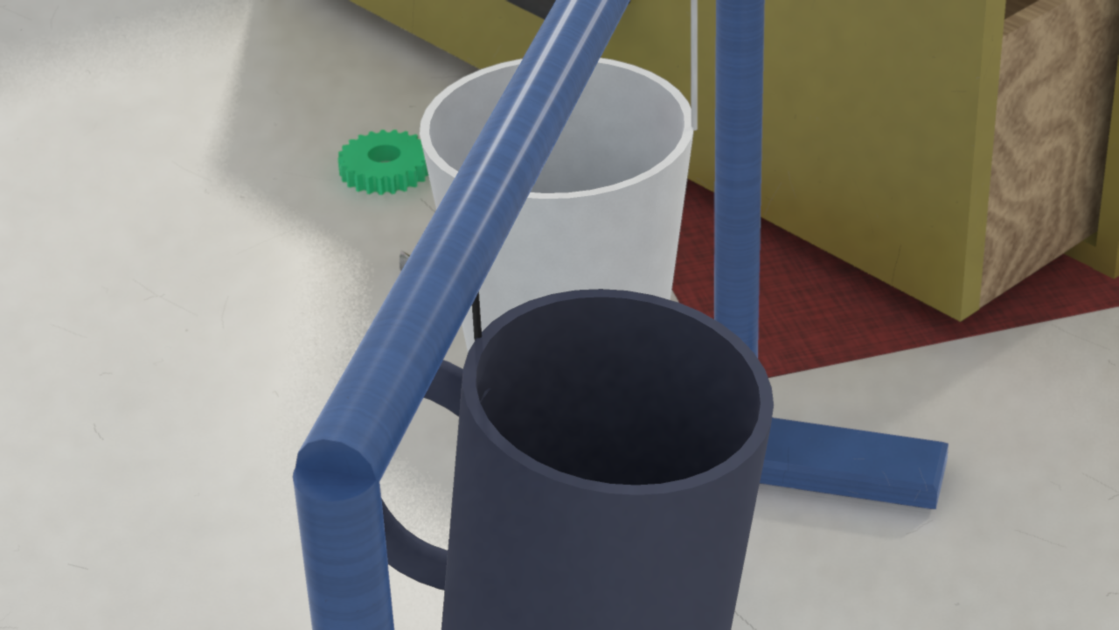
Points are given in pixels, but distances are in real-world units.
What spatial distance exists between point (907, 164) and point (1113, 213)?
0.10 meters

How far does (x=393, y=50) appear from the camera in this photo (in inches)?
46.80

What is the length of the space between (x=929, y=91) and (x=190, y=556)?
334mm

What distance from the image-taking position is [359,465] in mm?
452

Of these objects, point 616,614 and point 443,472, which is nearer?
point 616,614

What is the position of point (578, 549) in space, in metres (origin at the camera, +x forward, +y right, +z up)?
(0.515, 0.004, -0.051)

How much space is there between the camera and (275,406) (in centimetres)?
95.7

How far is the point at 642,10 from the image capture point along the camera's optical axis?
1.03 meters

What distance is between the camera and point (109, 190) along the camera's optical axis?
1.09 metres

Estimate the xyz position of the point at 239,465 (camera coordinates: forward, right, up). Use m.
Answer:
(0.927, -0.125, -0.059)

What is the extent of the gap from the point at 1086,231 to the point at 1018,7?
18.8 centimetres

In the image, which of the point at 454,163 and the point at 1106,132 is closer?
the point at 454,163

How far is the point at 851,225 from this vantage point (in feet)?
3.25

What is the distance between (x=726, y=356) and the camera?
0.55 m

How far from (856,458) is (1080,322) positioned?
144 mm

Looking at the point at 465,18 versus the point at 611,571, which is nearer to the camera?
the point at 611,571

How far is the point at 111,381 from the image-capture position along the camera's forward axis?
97.4cm

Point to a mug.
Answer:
[604,423]
